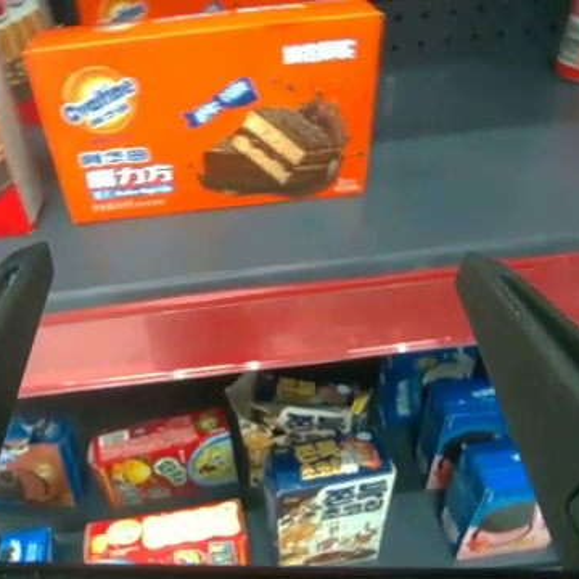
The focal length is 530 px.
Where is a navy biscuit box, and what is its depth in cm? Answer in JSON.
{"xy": [328, 473], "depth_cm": 46.3}
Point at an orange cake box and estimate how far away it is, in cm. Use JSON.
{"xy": [206, 106], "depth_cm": 27.5}
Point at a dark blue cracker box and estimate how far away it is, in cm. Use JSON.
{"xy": [492, 523], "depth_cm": 51.0}
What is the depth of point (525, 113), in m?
0.387
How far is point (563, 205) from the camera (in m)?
0.293
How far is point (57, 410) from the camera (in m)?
0.617
